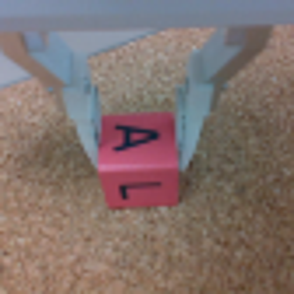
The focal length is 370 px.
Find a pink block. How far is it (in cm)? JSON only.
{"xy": [138, 166], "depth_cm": 16.9}
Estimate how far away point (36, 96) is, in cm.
24.5
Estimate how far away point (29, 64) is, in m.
0.121
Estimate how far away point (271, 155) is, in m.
0.203
